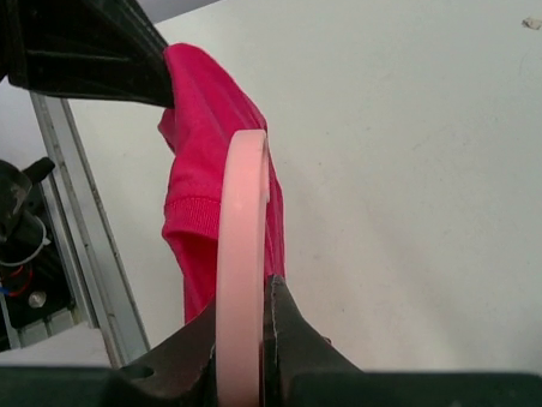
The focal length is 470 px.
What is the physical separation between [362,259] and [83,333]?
317mm

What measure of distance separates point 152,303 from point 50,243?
0.487 ft

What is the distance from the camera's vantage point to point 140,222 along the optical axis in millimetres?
568

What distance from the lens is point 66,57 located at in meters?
0.23

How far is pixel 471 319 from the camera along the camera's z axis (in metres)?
0.48

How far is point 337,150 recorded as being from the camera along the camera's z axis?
1.969ft

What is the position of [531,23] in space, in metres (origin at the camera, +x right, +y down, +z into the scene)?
(0.379, -0.261, 0.686)

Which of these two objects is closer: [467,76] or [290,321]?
[290,321]

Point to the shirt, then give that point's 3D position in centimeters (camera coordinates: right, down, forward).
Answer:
(199, 141), at (-3.1, -2.7, 20.7)

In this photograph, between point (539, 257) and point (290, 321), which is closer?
point (290, 321)

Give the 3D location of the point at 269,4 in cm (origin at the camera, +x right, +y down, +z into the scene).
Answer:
(-0.3, -30.7, 74.4)

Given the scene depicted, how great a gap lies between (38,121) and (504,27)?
678mm

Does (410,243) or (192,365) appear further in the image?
(410,243)

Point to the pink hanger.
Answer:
[245, 213]

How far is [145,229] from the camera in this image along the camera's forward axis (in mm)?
563

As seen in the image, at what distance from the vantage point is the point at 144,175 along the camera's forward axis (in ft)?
1.97

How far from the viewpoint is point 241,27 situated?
2.375 feet

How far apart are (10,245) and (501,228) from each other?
1.776ft

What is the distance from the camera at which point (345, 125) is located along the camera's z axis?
0.62 meters
